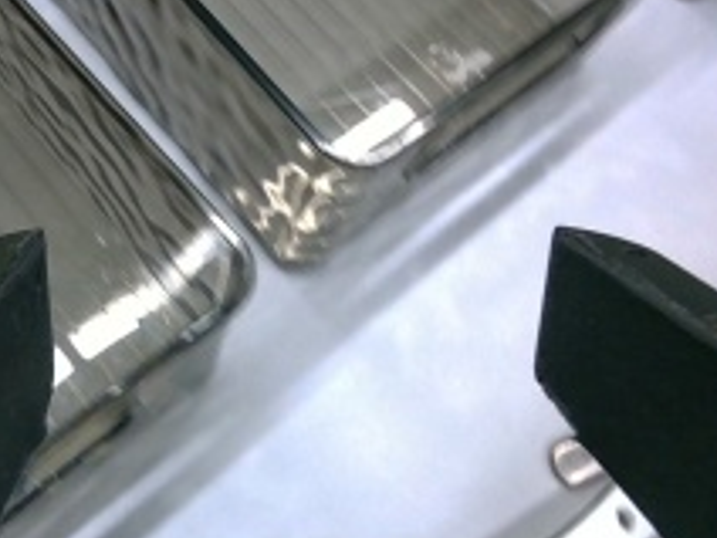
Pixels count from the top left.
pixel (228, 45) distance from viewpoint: 6.5 inches
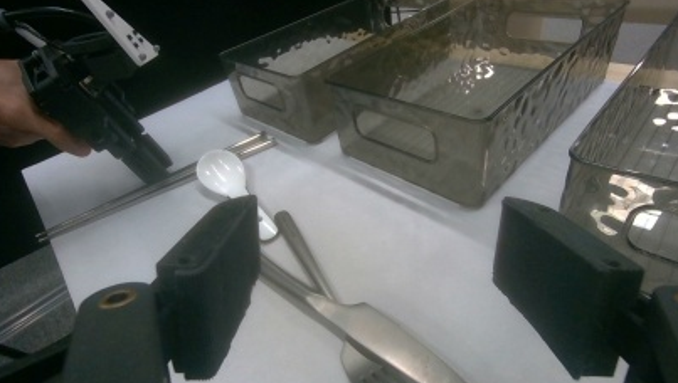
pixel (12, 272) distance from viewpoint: 57.3 inches
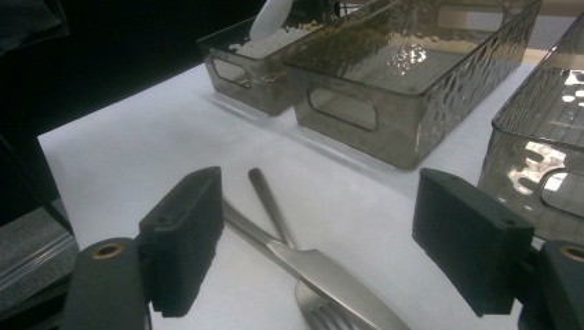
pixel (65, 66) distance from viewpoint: 39.0 inches
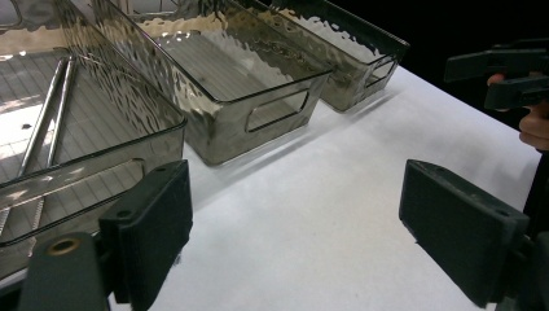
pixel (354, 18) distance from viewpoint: 18.6 inches
